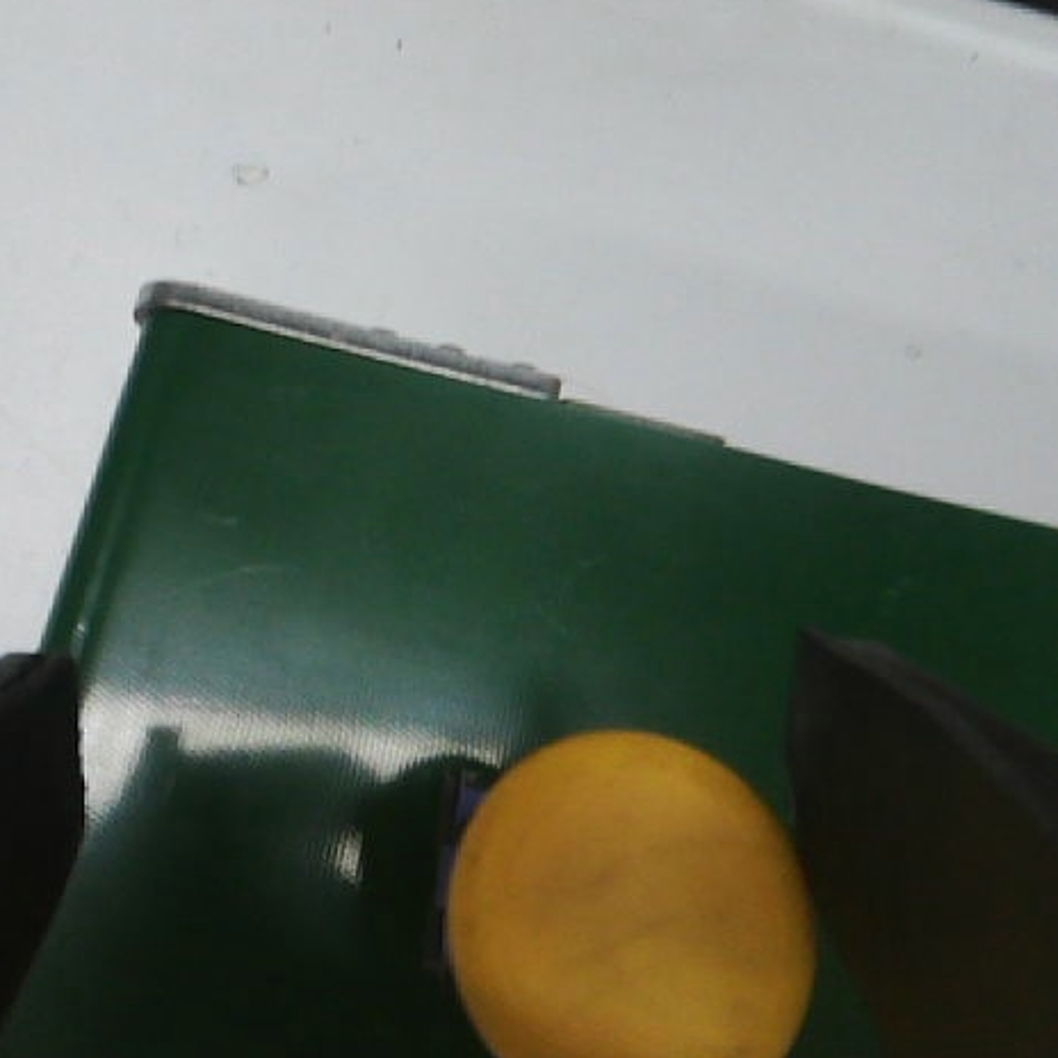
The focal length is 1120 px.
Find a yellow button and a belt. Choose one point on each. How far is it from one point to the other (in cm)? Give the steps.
Yellow button: pixel (635, 897), depth ≈ 10.0 cm
Belt: pixel (386, 559), depth ≈ 19.6 cm
Gap in the image plane ≈ 3.4 cm
Depth gap = 19.6 - 10.0 = 9.6 cm
Total distance = sqrt(gap in the image plane^2 + depth gap^2) = sqrt(3.4^2 + 9.6^2) = 10.2 cm
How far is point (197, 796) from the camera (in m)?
0.182
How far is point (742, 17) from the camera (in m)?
0.322
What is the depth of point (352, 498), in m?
0.198
